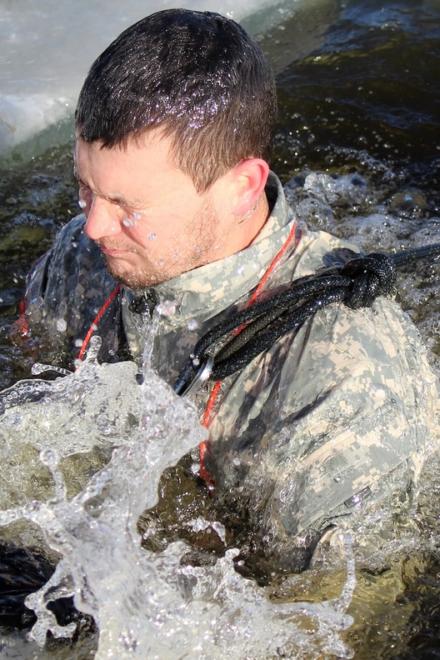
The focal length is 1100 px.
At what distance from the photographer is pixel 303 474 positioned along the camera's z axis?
2.50 meters

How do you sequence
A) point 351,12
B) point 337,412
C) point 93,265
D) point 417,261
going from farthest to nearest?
point 351,12 > point 417,261 > point 93,265 > point 337,412

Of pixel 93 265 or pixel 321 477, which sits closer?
pixel 321 477

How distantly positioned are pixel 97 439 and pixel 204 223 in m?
0.72

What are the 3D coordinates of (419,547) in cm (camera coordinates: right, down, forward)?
(51, 56, 278)

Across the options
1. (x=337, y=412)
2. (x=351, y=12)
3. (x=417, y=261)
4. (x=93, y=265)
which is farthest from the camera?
(x=351, y=12)

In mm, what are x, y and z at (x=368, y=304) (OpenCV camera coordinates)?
(349, -60, 2558)

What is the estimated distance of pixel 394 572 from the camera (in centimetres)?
269

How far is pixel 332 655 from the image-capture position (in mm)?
2563

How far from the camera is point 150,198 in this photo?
253cm

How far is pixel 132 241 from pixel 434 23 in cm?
268

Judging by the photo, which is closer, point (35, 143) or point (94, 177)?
point (94, 177)

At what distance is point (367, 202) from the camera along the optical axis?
13.5 feet

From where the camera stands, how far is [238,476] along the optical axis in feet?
8.56

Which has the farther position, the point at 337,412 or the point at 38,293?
the point at 38,293

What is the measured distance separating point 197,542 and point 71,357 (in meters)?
0.72

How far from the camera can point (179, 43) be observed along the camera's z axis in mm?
2534

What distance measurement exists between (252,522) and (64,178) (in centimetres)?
195

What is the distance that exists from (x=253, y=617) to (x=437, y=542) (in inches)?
25.7

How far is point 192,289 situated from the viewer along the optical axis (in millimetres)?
2645

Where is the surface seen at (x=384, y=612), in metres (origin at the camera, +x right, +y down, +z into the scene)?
(0.40, 0.69, 2.68)

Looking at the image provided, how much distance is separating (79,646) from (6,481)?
660 mm

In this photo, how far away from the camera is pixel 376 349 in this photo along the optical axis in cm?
256
